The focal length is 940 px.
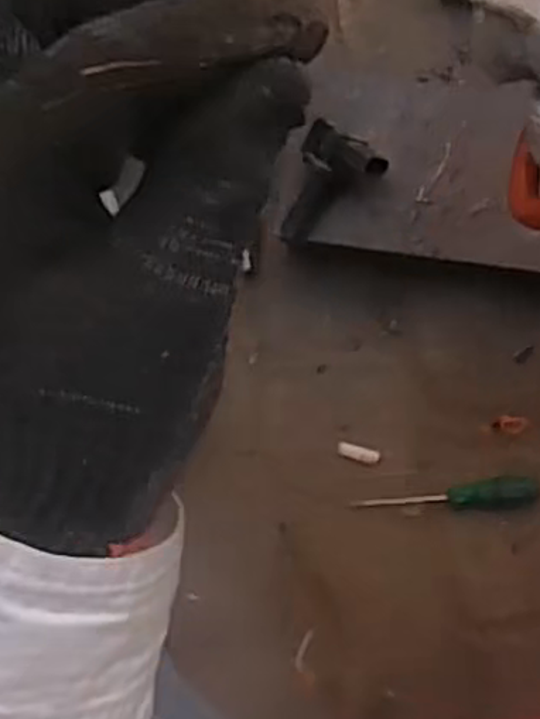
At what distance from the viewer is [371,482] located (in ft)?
2.397

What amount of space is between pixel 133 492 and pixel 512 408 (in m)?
0.533

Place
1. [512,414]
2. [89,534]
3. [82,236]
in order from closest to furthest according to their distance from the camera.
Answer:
[82,236]
[89,534]
[512,414]

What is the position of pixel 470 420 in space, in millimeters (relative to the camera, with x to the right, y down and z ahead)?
(155, 48, 715)

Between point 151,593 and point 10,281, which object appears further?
point 151,593

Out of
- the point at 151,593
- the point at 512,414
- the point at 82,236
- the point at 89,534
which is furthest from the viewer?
the point at 512,414

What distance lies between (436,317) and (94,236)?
540 millimetres

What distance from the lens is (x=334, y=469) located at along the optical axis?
28.88 inches

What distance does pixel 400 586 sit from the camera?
74.2 cm

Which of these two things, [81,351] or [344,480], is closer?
[81,351]

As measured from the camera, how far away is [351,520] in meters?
0.737

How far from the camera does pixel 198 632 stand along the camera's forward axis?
29.70 inches

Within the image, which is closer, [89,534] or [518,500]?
[89,534]

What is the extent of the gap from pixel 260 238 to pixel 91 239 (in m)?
0.538

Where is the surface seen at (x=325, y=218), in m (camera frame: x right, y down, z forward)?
(0.040, -0.098, 0.658)

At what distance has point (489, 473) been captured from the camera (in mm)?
716

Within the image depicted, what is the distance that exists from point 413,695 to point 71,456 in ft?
2.017

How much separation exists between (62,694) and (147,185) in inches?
5.10

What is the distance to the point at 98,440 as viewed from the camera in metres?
0.208

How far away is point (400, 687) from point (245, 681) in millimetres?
126

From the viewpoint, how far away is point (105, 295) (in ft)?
0.643

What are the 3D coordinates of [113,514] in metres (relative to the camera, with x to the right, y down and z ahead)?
(-0.036, 0.036, 0.219)

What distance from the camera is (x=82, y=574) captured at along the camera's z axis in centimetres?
22.4
